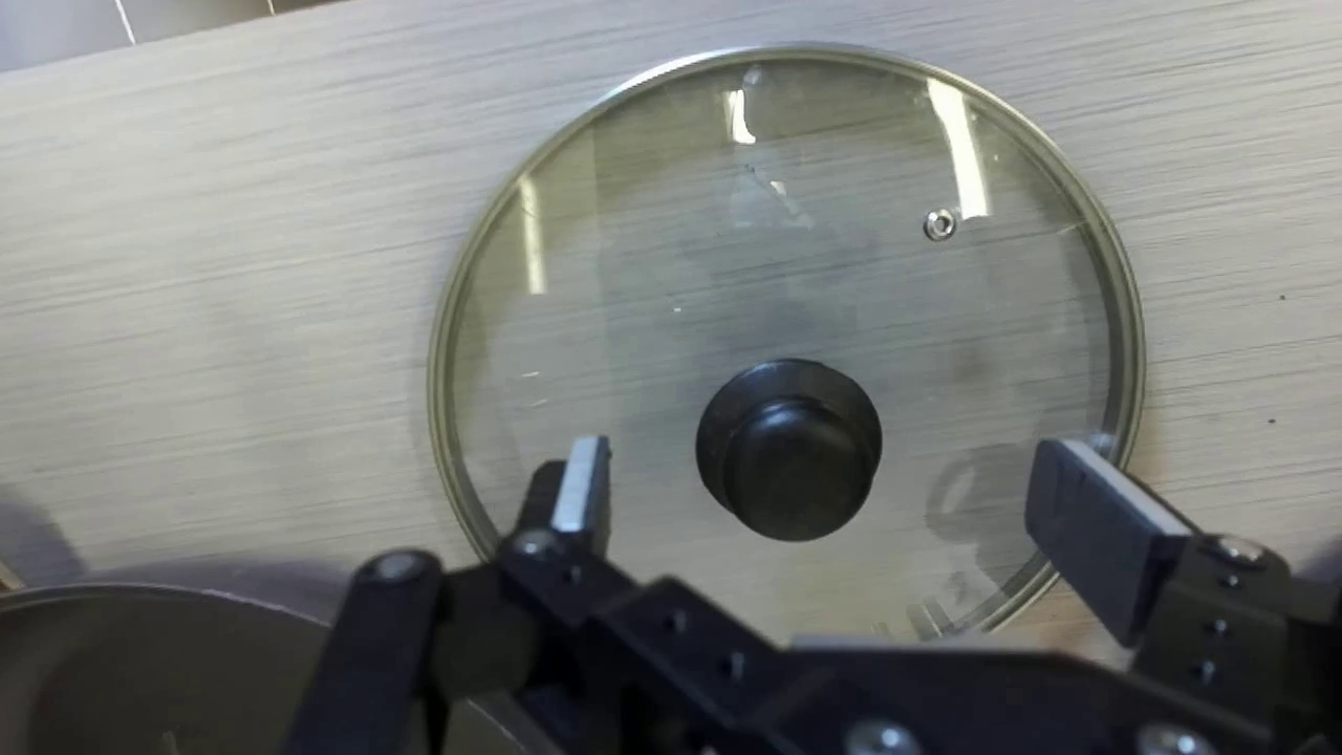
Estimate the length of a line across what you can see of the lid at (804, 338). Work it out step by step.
Actual size ≈ 24.6 cm
Edges: (469, 241), (1132, 433)
Apparent size = √((1132 − 469)² + (433 − 241)²) = 690 px
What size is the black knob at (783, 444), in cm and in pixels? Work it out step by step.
Actual size ≈ 5.7 cm
Edges: (706, 409), (870, 485)
Apparent size = √((870 − 706)² + (485 − 409)²) = 181 px
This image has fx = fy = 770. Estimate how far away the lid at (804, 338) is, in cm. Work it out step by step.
Distance from the camera = focal length × actual size ÷ apparent size = 770 × 24.6 ÷ 690 = 27.5 cm
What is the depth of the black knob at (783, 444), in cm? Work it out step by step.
Distance from the camera = focal length × actual size ÷ apparent size = 770 × 5.7 ÷ 181 = 24.2 cm
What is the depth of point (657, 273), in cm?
26.9
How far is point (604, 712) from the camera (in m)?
0.098
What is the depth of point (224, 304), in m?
0.276
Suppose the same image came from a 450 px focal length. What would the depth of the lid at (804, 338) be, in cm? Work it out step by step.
Distance from the camera = focal length × actual size ÷ apparent size = 450 × 24.6 ÷ 690 = 16.0 cm
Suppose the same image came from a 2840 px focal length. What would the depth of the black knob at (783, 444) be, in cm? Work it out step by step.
Distance from the camera = focal length × actual size ÷ apparent size = 2840 × 5.7 ÷ 181 = 89.4 cm
